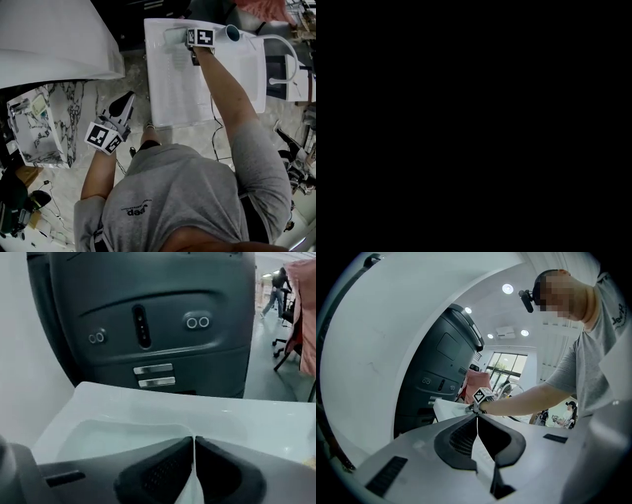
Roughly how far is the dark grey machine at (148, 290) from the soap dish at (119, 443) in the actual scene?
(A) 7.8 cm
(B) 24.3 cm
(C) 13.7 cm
(B)

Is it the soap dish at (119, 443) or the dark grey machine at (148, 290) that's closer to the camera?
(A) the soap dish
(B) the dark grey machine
(A)

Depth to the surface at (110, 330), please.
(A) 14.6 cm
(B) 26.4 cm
(B)

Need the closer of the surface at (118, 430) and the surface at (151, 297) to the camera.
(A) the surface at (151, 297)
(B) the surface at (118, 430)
(B)

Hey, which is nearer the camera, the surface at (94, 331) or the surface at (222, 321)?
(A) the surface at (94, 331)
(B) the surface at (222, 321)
(B)

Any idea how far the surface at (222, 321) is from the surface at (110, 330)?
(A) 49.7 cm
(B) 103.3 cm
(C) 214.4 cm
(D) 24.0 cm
(D)

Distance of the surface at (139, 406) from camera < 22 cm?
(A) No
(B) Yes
(B)

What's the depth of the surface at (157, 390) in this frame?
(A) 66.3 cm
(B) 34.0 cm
(B)

